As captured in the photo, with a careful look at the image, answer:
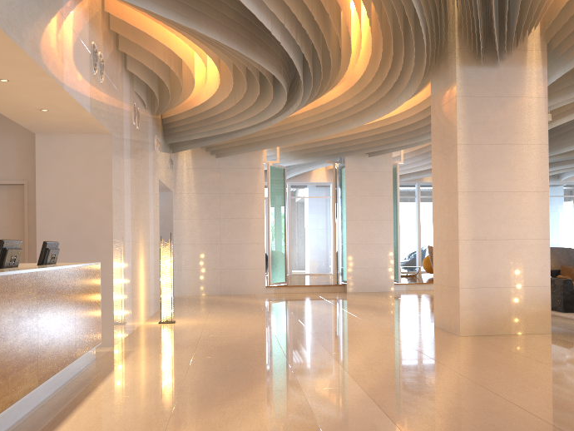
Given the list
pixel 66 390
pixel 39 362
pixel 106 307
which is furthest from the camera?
pixel 106 307

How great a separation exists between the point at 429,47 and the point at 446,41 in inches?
26.8

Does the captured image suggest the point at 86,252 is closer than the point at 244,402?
No

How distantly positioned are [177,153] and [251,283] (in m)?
3.82

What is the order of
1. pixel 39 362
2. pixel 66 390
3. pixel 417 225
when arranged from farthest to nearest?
pixel 417 225 → pixel 66 390 → pixel 39 362

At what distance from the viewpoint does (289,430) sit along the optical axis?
4.73 m

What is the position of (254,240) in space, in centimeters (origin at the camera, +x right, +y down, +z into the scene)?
(-84, 66, 1913)

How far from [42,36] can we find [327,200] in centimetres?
2112

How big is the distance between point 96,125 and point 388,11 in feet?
11.7

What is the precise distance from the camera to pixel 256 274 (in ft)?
62.7

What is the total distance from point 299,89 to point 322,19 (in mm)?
2938

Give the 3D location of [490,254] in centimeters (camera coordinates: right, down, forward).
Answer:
(266, 50, 949)

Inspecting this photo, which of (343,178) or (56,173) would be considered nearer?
(56,173)

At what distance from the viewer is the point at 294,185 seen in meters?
26.7

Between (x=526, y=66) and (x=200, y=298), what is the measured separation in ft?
34.4

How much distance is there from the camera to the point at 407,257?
1059 inches

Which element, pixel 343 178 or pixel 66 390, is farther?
pixel 343 178

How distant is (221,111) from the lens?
14072 mm

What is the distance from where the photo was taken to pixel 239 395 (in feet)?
19.4

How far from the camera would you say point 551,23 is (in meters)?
9.39

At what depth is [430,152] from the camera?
20.4 meters

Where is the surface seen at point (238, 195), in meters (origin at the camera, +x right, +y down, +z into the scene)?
(-1.24, -0.52, 19.16)

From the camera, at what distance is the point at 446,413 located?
5094 millimetres
